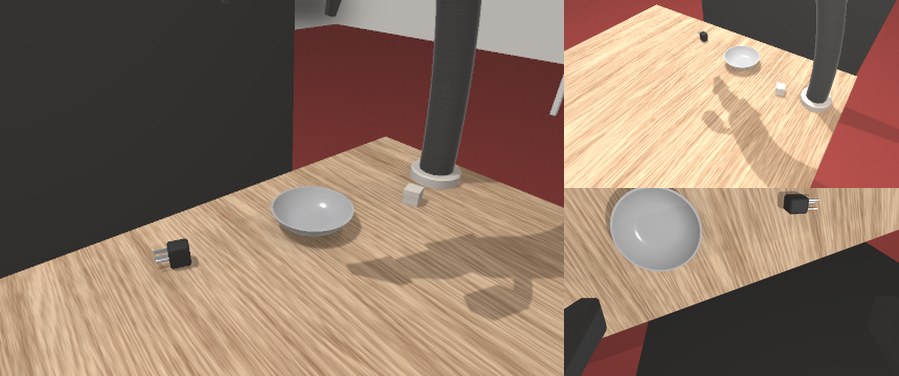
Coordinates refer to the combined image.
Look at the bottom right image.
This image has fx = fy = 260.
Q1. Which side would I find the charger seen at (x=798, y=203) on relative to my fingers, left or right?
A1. right

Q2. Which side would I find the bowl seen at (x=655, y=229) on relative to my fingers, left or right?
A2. left

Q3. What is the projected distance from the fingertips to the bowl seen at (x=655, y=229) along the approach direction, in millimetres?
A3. 304 millimetres more.

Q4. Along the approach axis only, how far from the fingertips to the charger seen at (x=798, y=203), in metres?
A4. 0.303 metres in the pointing direction.

